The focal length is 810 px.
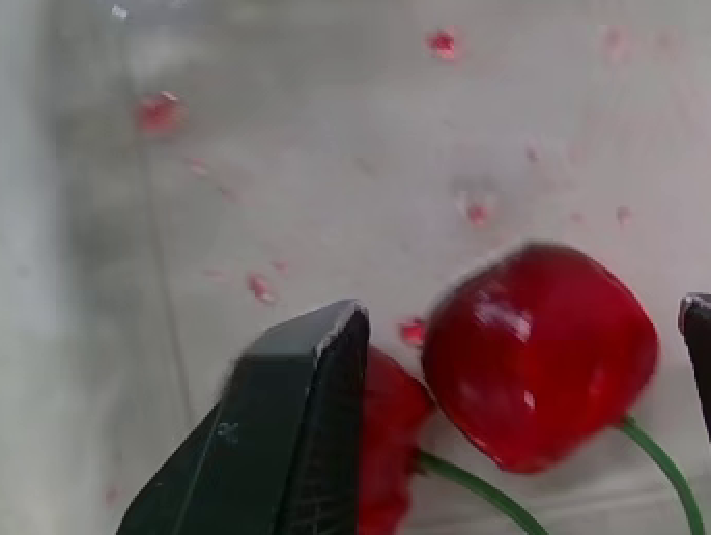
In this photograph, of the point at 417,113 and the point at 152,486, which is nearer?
the point at 152,486

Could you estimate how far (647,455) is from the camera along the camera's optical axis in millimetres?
113

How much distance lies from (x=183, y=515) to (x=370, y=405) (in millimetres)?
54

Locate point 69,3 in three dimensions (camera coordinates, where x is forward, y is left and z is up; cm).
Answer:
(12.7, 4.2, 4.0)

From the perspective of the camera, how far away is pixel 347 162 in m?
0.122

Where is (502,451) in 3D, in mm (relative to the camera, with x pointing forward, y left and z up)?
(114, -21, -26)

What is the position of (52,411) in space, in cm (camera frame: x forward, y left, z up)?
(13.1, 4.6, -2.2)

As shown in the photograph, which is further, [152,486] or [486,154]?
[486,154]

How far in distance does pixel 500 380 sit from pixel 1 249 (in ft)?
0.255

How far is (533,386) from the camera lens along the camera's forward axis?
114 millimetres

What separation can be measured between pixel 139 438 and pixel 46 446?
1.4 cm

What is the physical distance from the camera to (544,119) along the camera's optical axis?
0.117 metres

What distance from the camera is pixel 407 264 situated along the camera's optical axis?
0.121 meters

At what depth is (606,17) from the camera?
115 millimetres

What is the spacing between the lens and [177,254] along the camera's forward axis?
0.417 ft

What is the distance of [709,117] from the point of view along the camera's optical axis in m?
0.113

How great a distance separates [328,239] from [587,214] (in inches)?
1.52

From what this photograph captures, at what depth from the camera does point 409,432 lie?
11.7 centimetres

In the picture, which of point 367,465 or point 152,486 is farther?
point 367,465
